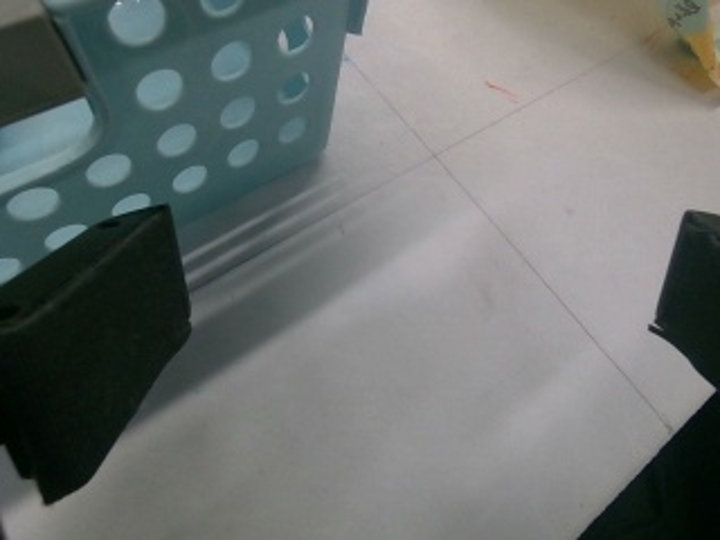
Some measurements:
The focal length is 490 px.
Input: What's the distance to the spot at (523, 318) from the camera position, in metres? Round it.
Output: approximately 0.14 metres
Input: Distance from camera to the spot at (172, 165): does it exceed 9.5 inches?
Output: no
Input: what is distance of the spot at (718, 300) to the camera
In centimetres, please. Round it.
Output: approximately 7 centimetres
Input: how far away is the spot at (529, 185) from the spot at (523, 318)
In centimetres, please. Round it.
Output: approximately 5 centimetres
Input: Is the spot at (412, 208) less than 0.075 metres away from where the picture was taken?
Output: no
